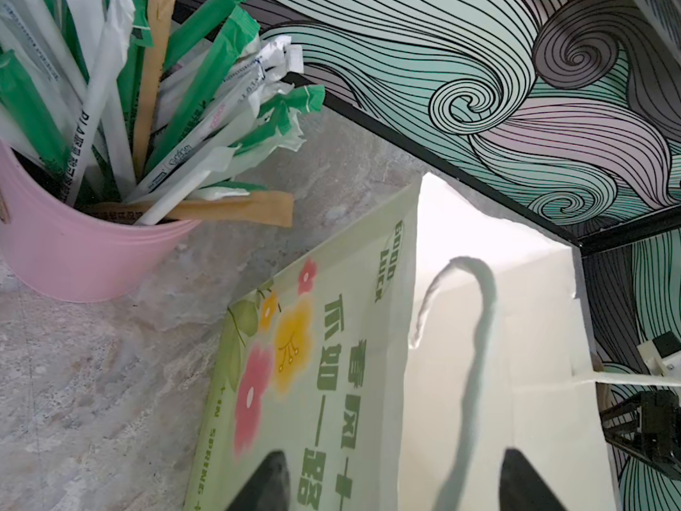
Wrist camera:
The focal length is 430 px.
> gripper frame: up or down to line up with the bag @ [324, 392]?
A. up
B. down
B. down
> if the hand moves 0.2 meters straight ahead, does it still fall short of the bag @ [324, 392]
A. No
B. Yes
A. No
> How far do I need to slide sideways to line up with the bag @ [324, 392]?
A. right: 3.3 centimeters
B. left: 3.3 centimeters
B. left: 3.3 centimeters
